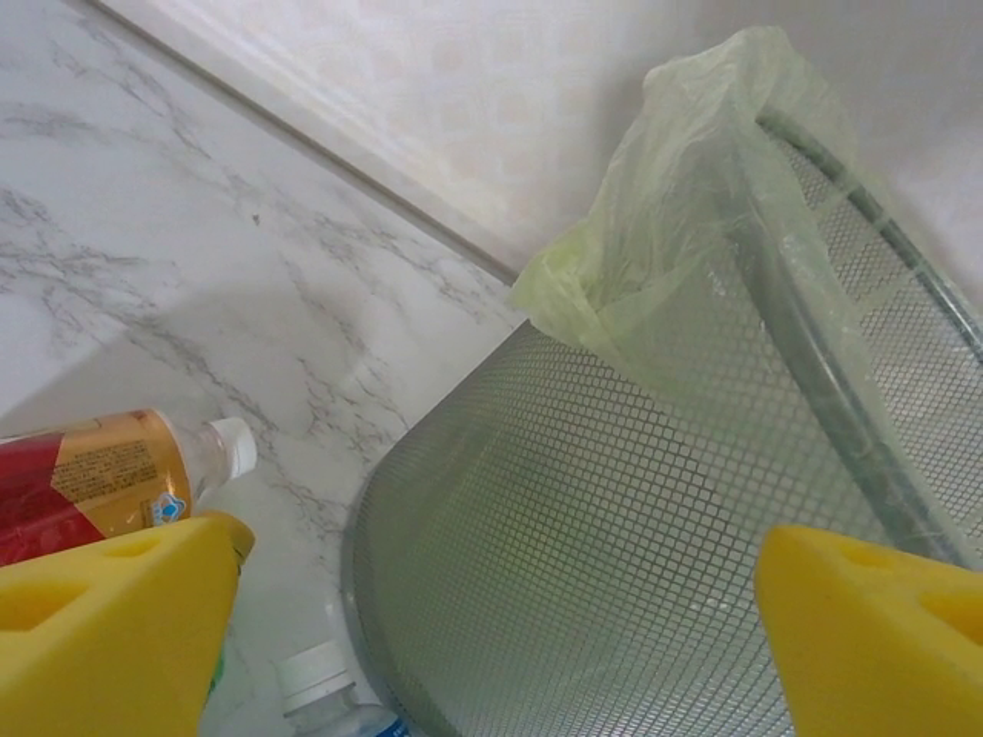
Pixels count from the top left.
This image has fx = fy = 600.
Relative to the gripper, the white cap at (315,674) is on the left.
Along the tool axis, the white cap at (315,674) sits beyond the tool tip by nine centimetres.
